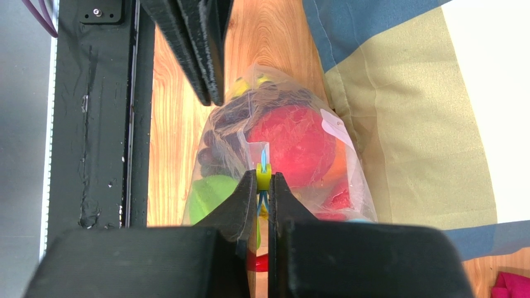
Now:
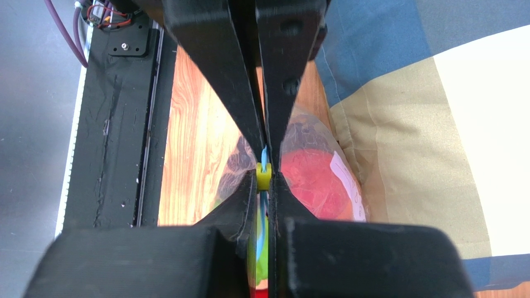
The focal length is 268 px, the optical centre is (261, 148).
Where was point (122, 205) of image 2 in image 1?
[109, 185]
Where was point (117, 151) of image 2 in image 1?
[99, 129]
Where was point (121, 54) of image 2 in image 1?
[94, 21]
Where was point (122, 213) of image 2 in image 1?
[110, 194]
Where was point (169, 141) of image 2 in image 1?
[153, 116]
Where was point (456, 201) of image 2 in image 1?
[461, 167]
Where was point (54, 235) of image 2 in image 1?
[40, 219]
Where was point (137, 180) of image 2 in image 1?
[123, 159]
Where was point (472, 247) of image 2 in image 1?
[477, 214]
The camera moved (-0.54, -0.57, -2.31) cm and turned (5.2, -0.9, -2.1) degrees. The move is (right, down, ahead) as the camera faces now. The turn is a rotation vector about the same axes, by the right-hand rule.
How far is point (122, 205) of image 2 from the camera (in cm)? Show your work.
Same point in image 1: (109, 185)
Lens distortion: small
Corrected for the turn = (109, 185) rotated by (-5.2, 0.9, 2.1) degrees = (110, 204)
Shift in x = 110 - 122 = -12 px
Pixels from centre = 110 - 261 = -151 px
Depth = (focal length × move right - pixels from centre × move ahead) / shift = (268 × (-0.54) - (-151) × (-2.31)) / (-12) = (-144.72 - 348.81) / (-12) = -493.53 / (-12) = 41.1 cm
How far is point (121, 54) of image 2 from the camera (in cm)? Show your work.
Same point in image 1: (94, 21)
Lens distortion: small
Corrected for the turn = (94, 21) rotated by (-5.2, 0.9, 2.1) degrees = (110, 45)
Shift in x = 110 - 121 = -11 px
Pixels from centre = 110 - 261 = -151 px
Depth = (focal length × move right - pixels from centre × move ahead) / shift = (268 × (-0.54) - (-151) × (-2.31)) / (-11) = (-144.72 - 348.81) / (-11) = -493.53 / (-11) = 44.9 cm
